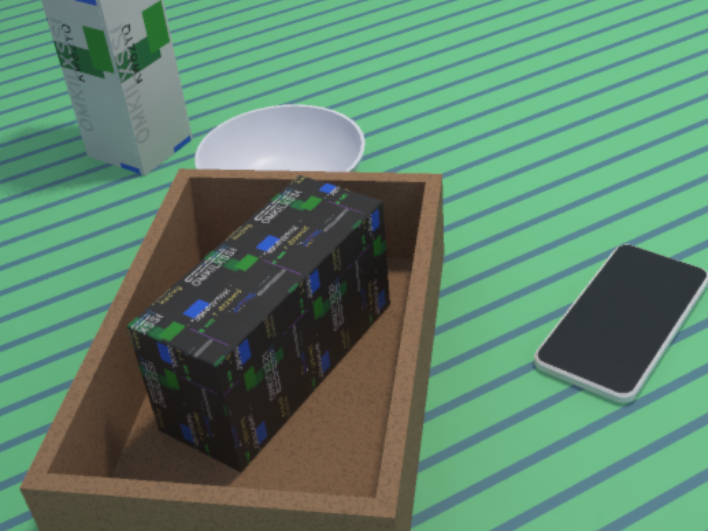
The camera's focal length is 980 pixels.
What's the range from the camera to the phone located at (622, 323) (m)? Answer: 0.671 m.
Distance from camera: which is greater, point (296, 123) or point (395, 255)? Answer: Point (296, 123) sits farther back.
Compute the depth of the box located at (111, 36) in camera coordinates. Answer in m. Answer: Maybe 0.789 m.
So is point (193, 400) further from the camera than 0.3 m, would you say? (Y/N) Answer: Y.
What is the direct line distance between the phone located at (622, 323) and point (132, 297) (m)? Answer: I'd say 0.331 m.
